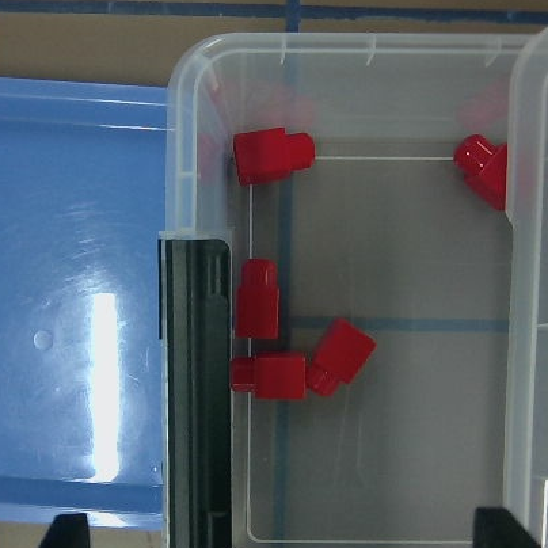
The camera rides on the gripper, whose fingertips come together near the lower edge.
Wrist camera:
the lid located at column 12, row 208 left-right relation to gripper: left
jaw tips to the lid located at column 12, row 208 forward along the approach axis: 33 centimeters
